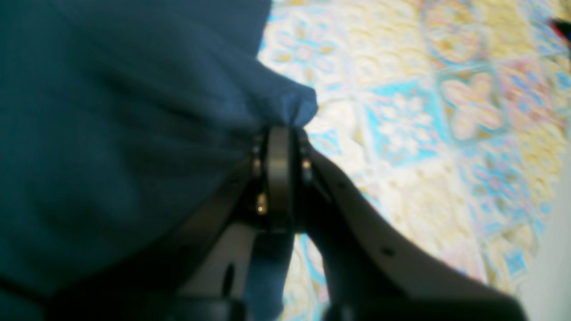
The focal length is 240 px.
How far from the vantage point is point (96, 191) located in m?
0.159

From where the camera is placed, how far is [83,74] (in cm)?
16.2

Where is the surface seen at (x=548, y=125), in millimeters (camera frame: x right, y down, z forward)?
(316, -43, 288)

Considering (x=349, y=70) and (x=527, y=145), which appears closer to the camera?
(x=349, y=70)

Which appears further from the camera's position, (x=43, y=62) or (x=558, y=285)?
(x=558, y=285)

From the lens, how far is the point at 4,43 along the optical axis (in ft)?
0.491

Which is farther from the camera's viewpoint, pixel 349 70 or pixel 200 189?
pixel 349 70

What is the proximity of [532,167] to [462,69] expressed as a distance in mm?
139

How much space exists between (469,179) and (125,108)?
0.317m

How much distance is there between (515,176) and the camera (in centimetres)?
26.8

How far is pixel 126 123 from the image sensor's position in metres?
0.166

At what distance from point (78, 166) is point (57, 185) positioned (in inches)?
0.65

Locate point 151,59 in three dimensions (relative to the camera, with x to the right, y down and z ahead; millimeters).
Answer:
(-93, -71, 168)

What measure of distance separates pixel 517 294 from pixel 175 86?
1.252ft

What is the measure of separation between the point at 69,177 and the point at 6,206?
0.036 meters

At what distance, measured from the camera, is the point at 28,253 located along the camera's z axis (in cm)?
14.6

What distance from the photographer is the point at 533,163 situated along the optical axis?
0.276 metres

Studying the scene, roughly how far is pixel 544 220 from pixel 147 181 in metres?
0.403

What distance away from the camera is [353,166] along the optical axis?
8.87 inches

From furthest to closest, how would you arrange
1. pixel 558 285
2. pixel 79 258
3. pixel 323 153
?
pixel 558 285
pixel 323 153
pixel 79 258

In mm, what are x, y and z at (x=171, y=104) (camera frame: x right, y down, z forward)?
(-80, -40, 169)

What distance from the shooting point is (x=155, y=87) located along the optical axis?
168 millimetres

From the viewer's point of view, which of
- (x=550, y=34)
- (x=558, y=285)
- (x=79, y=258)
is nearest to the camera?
(x=79, y=258)
